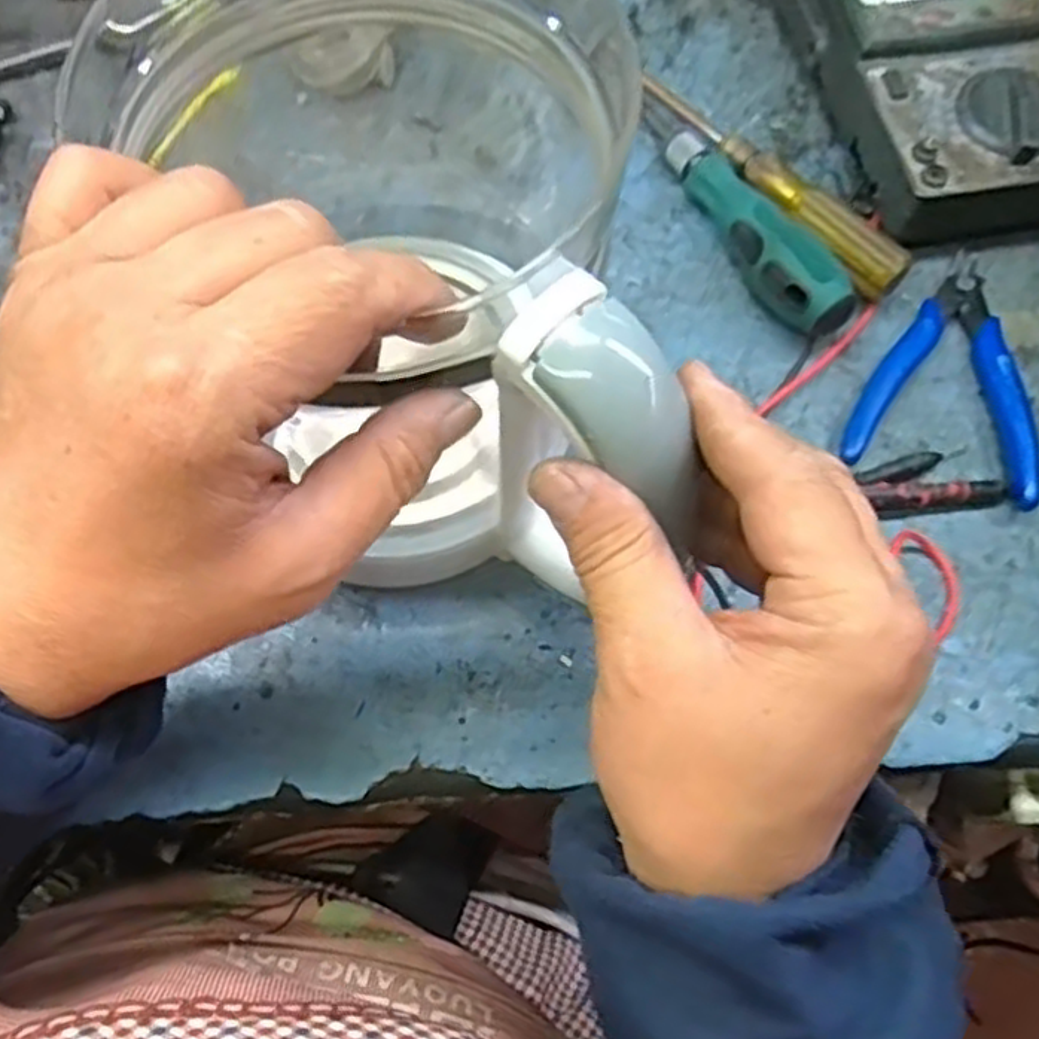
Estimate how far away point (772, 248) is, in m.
0.408
